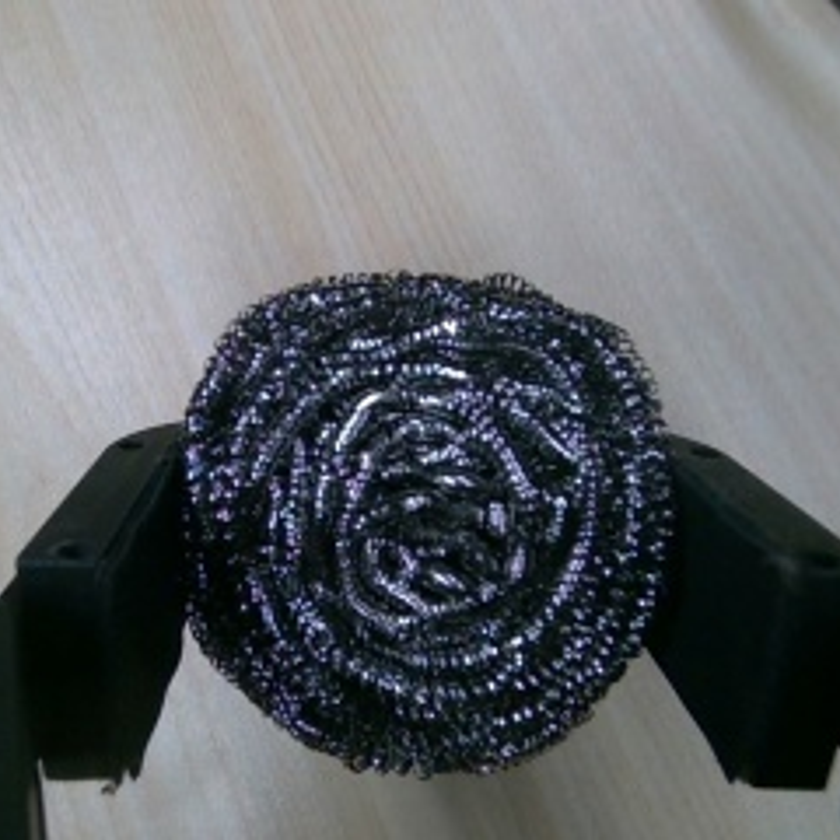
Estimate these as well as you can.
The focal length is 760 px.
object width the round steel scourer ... 46 millimetres
